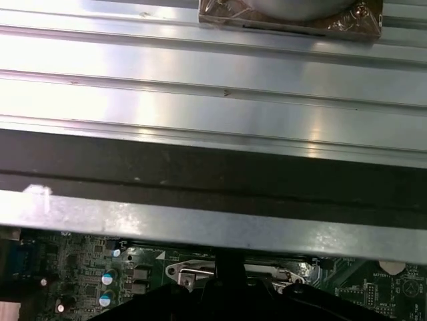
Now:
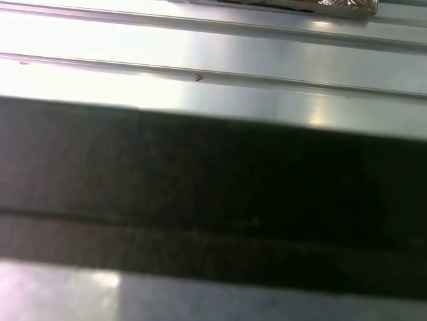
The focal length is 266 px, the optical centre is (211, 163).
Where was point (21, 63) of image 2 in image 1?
[72, 82]
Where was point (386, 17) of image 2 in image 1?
[389, 39]
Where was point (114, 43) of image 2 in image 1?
[152, 64]
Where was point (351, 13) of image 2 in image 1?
[359, 36]
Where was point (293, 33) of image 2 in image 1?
[307, 54]
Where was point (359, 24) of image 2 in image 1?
[365, 46]
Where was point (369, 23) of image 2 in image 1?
[374, 44]
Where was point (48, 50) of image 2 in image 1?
[95, 71]
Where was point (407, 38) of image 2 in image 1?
[408, 57]
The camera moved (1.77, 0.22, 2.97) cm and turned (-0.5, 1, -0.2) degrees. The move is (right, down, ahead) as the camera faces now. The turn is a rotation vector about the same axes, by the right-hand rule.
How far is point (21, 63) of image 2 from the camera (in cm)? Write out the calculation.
In image 1: (72, 82)
Lens distortion: small
Without the rotation = (72, 82) rotated by (0.5, -1, 0.2) degrees = (66, 78)
Shift in x = 66 - 21 = 45 px
Pixels from centre = 66 - 211 = -145 px
Depth = (focal length * move right - pixels from centre * move ahead) / shift = (266 * 1.77 - (-145) * 2.97) / 45 = (470.82 - (-430.65)) / 45 = 901.47 / 45 = 20.0 cm
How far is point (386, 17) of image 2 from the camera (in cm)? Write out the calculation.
In image 1: (389, 39)
Lens distortion: small
Without the rotation = (389, 39) rotated by (0.5, -1, 0.2) degrees = (383, 38)
Shift in y = 38 - 17 = 21 px
Pixels from centre = 38 - 163 = -125 px
Depth = (focal length * move down - pixels from centre * move ahead) / shift = (266 * 0.22 - (-125) * 2.97) / 21 = (58.52 - (-371.25)) / 21 = 429.77 / 21 = 20.5 cm
